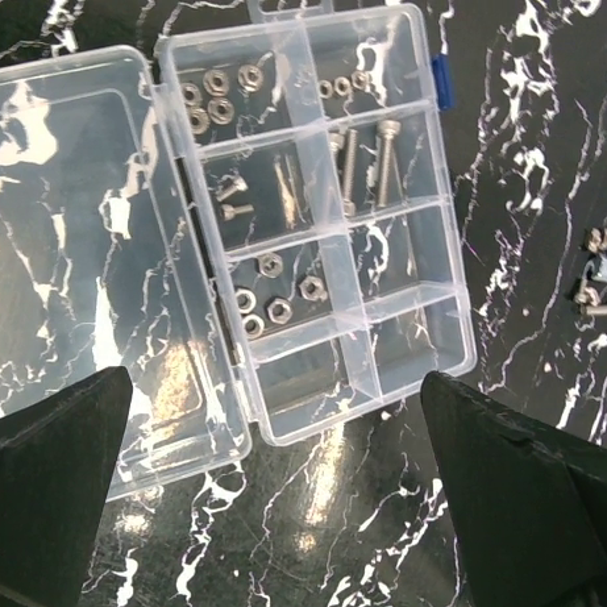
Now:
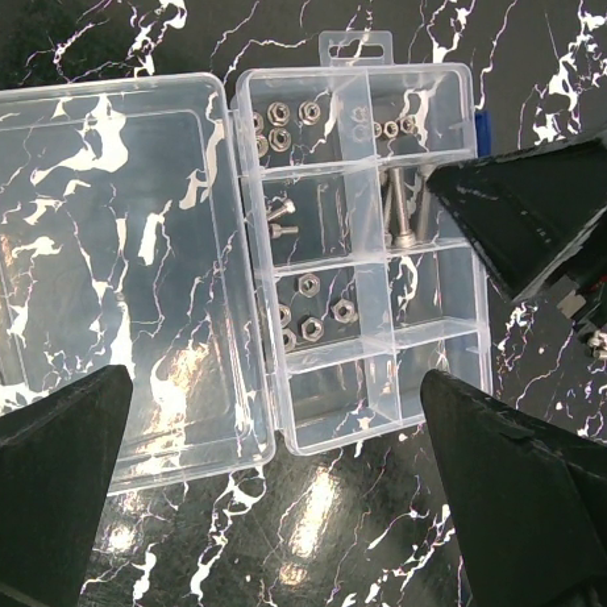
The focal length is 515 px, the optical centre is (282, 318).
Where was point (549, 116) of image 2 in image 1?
[518, 60]
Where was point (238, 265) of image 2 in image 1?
[190, 253]
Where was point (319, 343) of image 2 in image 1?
[288, 324]
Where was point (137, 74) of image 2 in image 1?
[56, 53]
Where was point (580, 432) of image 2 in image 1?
[571, 394]
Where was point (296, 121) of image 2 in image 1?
[239, 89]
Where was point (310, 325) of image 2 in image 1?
[277, 307]
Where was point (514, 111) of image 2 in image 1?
[479, 57]
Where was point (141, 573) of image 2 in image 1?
[123, 580]
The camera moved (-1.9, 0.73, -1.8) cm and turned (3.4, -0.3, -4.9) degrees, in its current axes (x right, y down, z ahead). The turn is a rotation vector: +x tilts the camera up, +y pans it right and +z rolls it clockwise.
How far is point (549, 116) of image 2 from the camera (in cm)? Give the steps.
In image 1: (518, 60)
Lens distortion: small
Corrected for the turn = (518, 60) rotated by (-3.4, 0.3, 4.9) degrees = (534, 117)
Parallax in x = 534 - 549 = -15 px
Pixels from centre = 534 - 282 = 252 px
Depth = (focal length · move right - pixels from centre · move ahead) / parallax = (515 · (-1.9) - 252 · (-1.8)) / (-15) = (-978.5 - (-453.6)) / (-15) = -524.9 / (-15) = 35.0 cm
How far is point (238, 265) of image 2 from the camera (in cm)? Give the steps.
In image 1: (190, 253)
Lens distortion: small
Corrected for the turn = (190, 253) rotated by (-3.4, 0.3, 4.9) degrees = (198, 276)
Parallax in x = 198 - 238 = -40 px
Pixels from centre = 198 - 282 = -84 px
Depth = (focal length · move right - pixels from centre · move ahead) / parallax = (515 · (-1.9) - (-84) · (-1.8)) / (-40) = (-978.5 - 151.2) / (-40) = -1129.7 / (-40) = 28.2 cm
